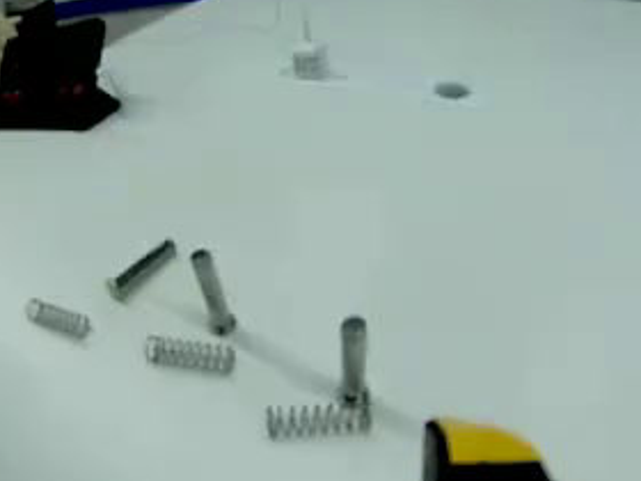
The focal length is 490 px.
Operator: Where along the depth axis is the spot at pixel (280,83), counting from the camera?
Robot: The camera is 55.0 cm from the spot at pixel (280,83).
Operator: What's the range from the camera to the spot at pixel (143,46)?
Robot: Around 77.2 cm.
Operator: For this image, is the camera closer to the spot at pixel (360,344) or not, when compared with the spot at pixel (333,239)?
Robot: yes
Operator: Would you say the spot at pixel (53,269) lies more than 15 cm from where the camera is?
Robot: yes
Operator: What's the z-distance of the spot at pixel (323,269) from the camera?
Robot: About 31.1 cm.
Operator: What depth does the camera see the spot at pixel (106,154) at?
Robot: Maybe 47.0 cm.
